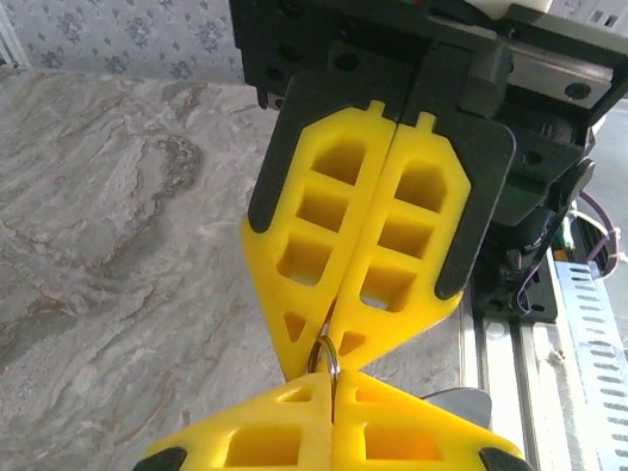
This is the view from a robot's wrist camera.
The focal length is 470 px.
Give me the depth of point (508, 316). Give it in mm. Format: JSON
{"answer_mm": 388}
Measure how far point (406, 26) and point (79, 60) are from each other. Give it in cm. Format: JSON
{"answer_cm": 83.0}
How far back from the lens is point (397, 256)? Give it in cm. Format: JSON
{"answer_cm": 10.1}
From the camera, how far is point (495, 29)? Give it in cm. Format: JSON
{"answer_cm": 11.3}
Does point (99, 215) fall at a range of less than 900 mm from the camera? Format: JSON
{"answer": true}
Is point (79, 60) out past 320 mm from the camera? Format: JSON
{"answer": true}
